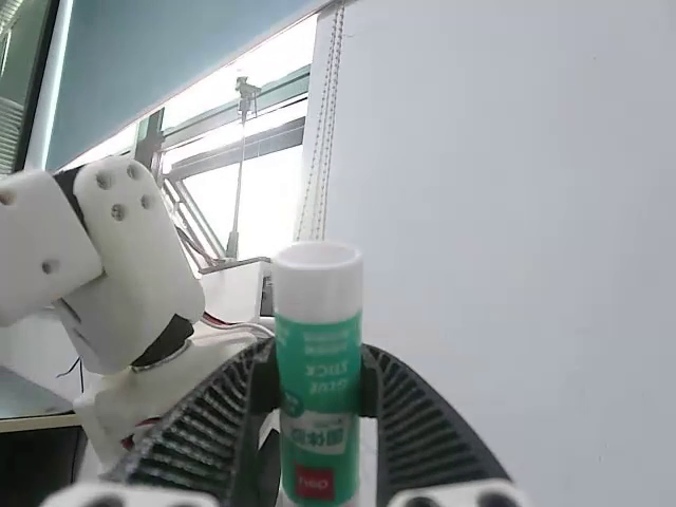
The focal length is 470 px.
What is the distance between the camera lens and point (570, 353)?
41.7cm

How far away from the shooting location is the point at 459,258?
0.52m

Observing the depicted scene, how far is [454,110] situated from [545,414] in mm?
345

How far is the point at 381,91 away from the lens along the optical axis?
652 mm

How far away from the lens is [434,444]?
0.09 metres

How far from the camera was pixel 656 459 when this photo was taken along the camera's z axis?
1.169 ft

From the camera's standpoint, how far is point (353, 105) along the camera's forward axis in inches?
27.04

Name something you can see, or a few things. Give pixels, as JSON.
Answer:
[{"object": "glue stick", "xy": [317, 306]}]

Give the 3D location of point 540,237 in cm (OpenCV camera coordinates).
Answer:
(18.6, -1.7, 46.2)

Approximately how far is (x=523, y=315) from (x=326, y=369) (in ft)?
1.26

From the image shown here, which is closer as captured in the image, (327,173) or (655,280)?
(655,280)

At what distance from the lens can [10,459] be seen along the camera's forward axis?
152.8 centimetres

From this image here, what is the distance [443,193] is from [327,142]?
23.7 cm

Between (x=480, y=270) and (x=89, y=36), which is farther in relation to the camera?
(x=89, y=36)

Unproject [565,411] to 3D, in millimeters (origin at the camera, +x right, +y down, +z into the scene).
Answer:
(185, 134, 407)

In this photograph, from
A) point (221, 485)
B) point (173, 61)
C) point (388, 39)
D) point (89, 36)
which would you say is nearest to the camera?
point (221, 485)

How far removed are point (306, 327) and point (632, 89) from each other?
45.1cm

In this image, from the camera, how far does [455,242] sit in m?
0.52
